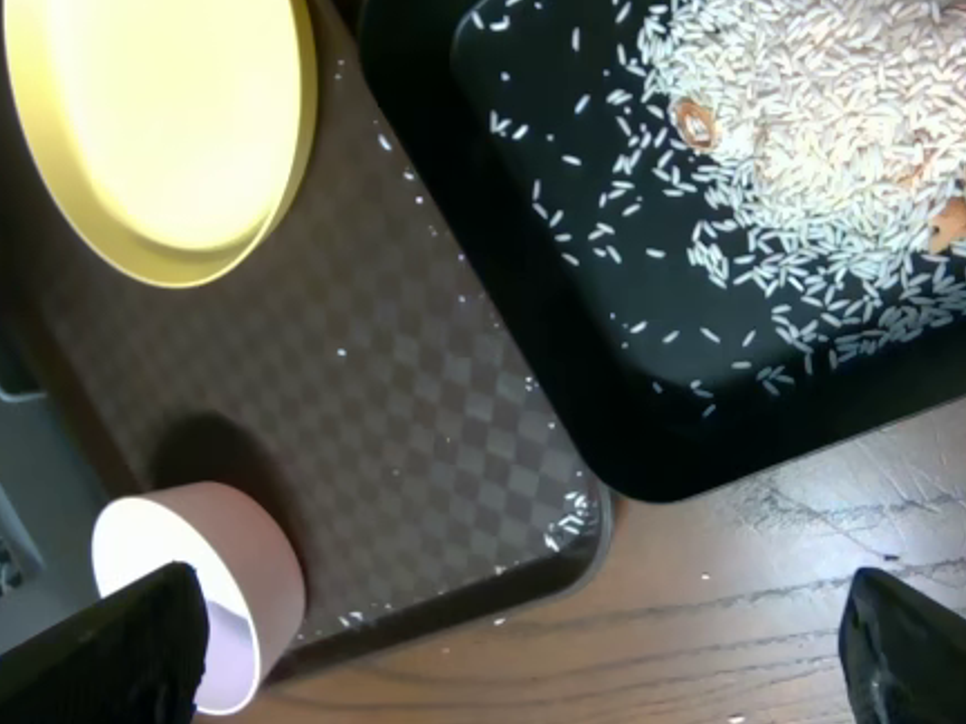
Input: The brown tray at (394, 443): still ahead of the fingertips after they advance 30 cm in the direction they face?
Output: no
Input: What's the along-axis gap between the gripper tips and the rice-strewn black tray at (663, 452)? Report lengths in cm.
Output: 14.2 cm
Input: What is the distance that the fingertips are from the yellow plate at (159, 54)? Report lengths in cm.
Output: 32.2 cm
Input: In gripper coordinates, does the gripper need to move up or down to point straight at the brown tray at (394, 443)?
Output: down
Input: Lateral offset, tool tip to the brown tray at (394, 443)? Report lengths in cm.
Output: 5.4 cm to the left
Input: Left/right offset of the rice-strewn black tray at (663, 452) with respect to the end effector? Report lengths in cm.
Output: 5.0 cm to the right
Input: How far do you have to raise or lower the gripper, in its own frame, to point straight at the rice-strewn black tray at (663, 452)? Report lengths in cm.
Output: 6.0 cm down
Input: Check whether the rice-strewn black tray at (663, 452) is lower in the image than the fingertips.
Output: no
